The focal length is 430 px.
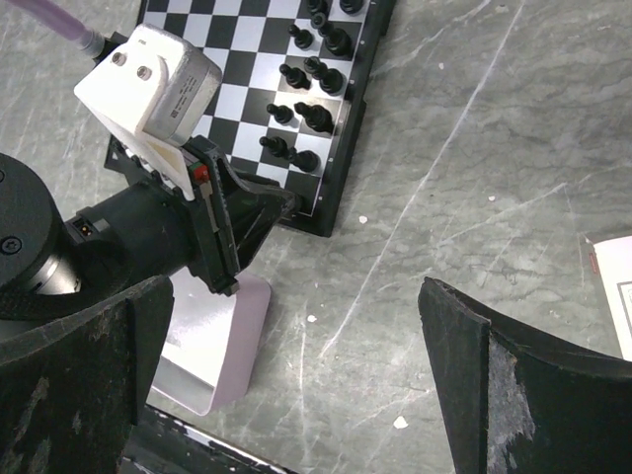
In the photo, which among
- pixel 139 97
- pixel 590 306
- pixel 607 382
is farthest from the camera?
pixel 590 306

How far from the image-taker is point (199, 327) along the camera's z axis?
1.372 ft

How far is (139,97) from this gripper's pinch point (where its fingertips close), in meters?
0.104

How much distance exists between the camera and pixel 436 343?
129 millimetres

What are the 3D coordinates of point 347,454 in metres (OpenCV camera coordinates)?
(0.025, 0.177, 0.347)

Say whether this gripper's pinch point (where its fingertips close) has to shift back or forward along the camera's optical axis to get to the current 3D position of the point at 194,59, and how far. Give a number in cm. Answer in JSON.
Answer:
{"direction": "forward", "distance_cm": 2.7}

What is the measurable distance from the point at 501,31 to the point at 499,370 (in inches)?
11.67

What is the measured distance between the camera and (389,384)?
13.13 inches

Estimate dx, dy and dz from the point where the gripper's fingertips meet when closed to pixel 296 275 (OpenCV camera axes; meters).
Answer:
(-0.010, 0.015, 0.225)

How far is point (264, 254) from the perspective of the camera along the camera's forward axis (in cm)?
39.1

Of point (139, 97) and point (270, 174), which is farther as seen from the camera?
point (270, 174)

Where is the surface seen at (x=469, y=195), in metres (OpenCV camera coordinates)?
(0.112, -0.031, 0.312)

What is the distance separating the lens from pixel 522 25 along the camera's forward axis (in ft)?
0.984

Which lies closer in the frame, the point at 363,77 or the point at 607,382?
the point at 607,382

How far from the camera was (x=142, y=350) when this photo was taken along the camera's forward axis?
4.83 inches

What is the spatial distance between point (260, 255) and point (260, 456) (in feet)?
0.594

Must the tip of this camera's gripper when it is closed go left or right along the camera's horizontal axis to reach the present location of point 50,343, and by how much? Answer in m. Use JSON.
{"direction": "left", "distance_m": 0.047}

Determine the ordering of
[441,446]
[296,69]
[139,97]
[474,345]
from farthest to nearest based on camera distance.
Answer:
1. [296,69]
2. [441,446]
3. [139,97]
4. [474,345]

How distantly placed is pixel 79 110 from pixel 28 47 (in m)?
0.157

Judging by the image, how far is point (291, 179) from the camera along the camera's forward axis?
360 mm

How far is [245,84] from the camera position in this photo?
38.6 cm

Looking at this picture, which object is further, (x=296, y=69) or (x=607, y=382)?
(x=296, y=69)

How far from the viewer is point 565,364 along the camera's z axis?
7.0 centimetres

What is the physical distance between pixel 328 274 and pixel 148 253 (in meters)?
0.169

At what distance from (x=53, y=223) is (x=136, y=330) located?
0.191 ft

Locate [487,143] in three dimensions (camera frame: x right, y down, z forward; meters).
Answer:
(0.123, -0.067, 0.308)

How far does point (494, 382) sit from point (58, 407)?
0.088 meters
